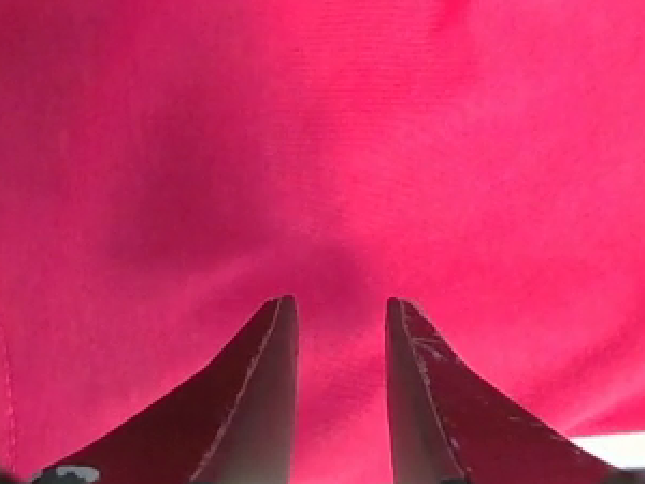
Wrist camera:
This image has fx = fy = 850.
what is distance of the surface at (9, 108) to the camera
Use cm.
14.7cm
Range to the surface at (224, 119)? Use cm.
15.1cm
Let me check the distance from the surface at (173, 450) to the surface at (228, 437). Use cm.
1.1cm
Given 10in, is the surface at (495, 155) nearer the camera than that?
yes
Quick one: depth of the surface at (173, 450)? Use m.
0.082m
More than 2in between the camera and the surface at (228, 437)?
yes
